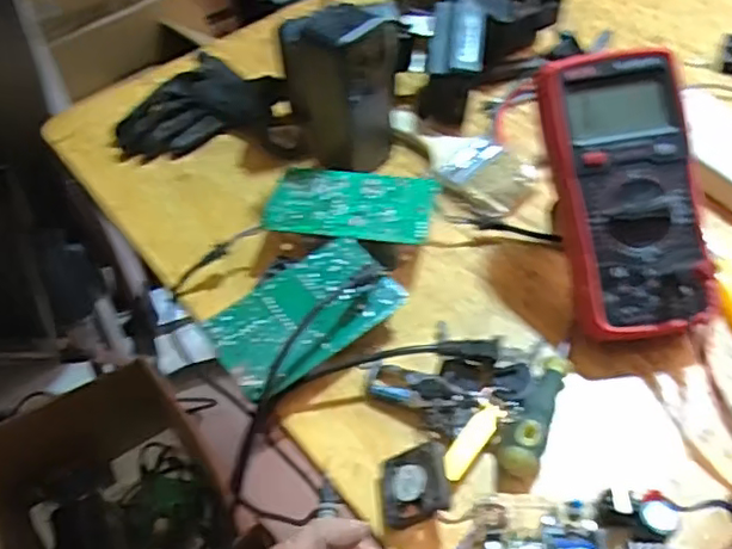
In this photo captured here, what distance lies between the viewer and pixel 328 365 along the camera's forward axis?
47.0 cm

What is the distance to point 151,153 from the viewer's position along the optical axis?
635 mm

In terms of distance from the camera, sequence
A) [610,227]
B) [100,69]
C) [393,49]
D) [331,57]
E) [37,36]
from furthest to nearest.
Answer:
[100,69] > [37,36] > [393,49] > [331,57] > [610,227]

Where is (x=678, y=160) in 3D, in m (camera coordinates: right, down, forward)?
(0.196, -0.072, 0.448)

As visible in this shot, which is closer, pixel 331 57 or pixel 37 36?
pixel 331 57

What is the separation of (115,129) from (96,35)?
58.3 cm

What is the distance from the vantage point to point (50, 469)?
3.016 feet

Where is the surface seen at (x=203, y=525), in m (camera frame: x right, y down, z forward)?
(-0.215, 0.333, 0.945)

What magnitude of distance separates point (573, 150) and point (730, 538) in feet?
0.781

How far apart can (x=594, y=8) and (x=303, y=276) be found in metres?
0.466

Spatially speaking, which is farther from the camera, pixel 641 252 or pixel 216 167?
pixel 216 167

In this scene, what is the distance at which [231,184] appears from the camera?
1.993 ft

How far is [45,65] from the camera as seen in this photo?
722mm

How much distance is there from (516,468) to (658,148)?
21.8 cm

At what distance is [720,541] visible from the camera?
37.8cm

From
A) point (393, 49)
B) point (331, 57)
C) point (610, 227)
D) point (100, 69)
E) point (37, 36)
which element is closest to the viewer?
point (610, 227)

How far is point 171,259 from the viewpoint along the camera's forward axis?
55.4 cm

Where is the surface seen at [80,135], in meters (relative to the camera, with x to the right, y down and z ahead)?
(-0.269, -0.131, 0.671)

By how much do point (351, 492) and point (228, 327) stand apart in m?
0.130

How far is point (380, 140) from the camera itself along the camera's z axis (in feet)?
1.974

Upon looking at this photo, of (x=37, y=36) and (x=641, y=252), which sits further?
(x=37, y=36)

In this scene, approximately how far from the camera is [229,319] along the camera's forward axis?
46.3 centimetres

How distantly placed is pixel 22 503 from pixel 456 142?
0.703 m
